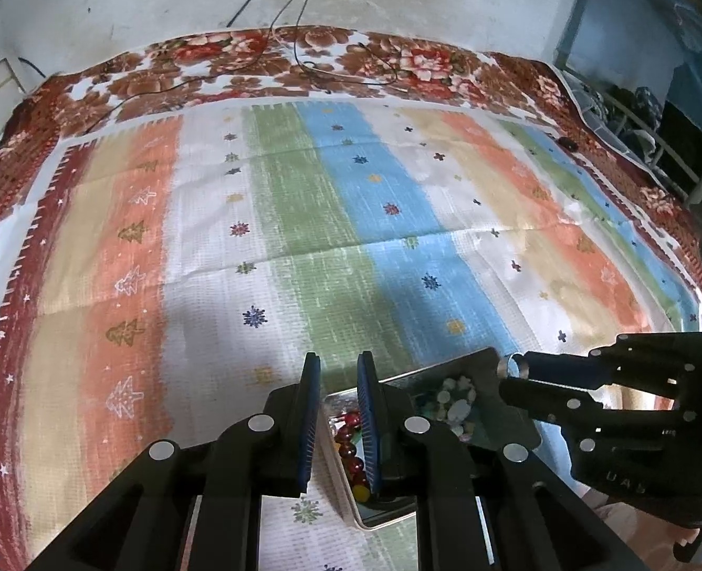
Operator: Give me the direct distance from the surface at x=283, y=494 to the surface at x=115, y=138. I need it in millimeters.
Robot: Roughly 651 mm
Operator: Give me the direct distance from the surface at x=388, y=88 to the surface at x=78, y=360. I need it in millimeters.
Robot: Roughly 821 mm
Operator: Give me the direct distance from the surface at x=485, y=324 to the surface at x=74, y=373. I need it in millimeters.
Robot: Roughly 418 mm
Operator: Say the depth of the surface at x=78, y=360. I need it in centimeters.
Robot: Roughly 22.0 cm
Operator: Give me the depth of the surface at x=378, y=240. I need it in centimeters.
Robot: Roughly 37.3 cm
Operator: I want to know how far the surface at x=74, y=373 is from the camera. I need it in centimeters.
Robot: Roughly 21.1 cm
